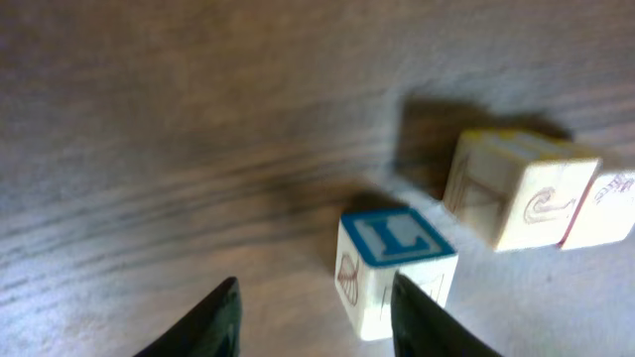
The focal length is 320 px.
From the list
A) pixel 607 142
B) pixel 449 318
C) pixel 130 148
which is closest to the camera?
pixel 449 318

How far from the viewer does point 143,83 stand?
0.091m

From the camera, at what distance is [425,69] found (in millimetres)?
110

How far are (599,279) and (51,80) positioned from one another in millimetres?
280

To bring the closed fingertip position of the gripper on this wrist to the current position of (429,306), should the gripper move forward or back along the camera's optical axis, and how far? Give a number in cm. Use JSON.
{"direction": "back", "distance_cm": 2.3}

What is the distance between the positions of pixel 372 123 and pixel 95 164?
0.090 meters

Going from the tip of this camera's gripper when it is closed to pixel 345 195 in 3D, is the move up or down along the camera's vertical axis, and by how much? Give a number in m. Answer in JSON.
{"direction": "up", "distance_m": 0.027}

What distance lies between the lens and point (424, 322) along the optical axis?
6.7 centimetres

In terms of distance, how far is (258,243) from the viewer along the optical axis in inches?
4.84

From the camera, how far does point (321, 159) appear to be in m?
0.115

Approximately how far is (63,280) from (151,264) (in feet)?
0.093

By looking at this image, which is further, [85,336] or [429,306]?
[85,336]

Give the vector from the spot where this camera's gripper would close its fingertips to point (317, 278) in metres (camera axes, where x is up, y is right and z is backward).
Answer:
(-0.009, 0.001, -0.043)

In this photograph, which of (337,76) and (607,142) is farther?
(607,142)

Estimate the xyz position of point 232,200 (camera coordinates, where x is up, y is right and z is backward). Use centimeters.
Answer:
(-0.8, -3.0, -11.3)

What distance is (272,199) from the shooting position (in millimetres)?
117

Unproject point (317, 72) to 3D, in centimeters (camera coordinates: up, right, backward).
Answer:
(3.4, 0.0, -10.2)

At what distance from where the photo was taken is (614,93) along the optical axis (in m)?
0.135

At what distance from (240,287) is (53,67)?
9.4cm

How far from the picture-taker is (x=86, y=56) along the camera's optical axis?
0.085 meters

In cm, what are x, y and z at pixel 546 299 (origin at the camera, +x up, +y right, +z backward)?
(-7.2, 13.5, -18.9)

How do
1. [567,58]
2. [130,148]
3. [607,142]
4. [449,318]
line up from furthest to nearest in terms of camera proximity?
[607,142] > [567,58] > [130,148] > [449,318]

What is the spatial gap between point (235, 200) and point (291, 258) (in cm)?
3.4

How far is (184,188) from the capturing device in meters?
0.107

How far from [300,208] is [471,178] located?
0.064 meters

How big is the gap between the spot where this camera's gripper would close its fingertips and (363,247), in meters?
0.021
